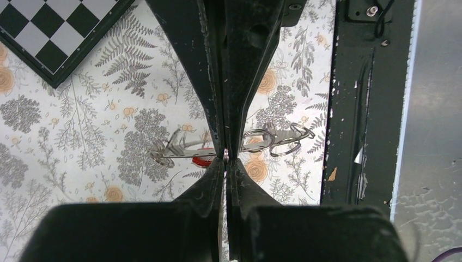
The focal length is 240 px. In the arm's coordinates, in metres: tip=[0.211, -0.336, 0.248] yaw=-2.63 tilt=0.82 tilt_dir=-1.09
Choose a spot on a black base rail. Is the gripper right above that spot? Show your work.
Black base rail: pixel (360, 99)
Going straight down, the gripper lands at: (227, 137)
Error right in the image ≈ 0.218 m
Error up in the image ≈ 0.063 m
Image right, in the arm's axes = (cos(yaw), sin(yaw)) = (cos(-2.63), sin(-2.63)) = (-0.872, -0.490)
Image up, in the arm's axes = (-sin(yaw), cos(yaw)) = (0.490, -0.872)
Move = error right × image right + error up × image up = 0.218 × (-0.872, -0.490) + 0.063 × (0.490, -0.872) = (-0.159, -0.162) m
Goal = tip + move = (0.211, -0.336) + (-0.159, -0.162) = (0.052, -0.498) m
Distance to move = √((-0.159)² + (-0.162)²) = 0.227 m
Lined up (within 0.02 m)? 0.227 ≥ 0.02, so no
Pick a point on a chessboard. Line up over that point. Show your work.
Chessboard: pixel (49, 39)
Going straight down, the gripper lands at: (227, 137)
Error right in the image ≈ -0.260 m
Error up in the image ≈ 0.147 m
Image right, in the arm's axes = (cos(yaw), sin(yaw)) = (cos(-2.63), sin(-2.63)) = (-0.872, -0.490)
Image up, in the arm's axes = (-sin(yaw), cos(yaw)) = (0.490, -0.872)
Move = error right × image right + error up × image up = -0.260 × (-0.872, -0.490) + 0.147 × (0.490, -0.872) = (0.299, -0.001) m
Goal = tip + move = (0.211, -0.336) + (0.299, -0.001) = (0.510, -0.337) m
Distance to move = √(0.299² + (-0.001)²) = 0.299 m
Lined up to begin with (within 0.02 m)? 0.299 ≥ 0.02, so no
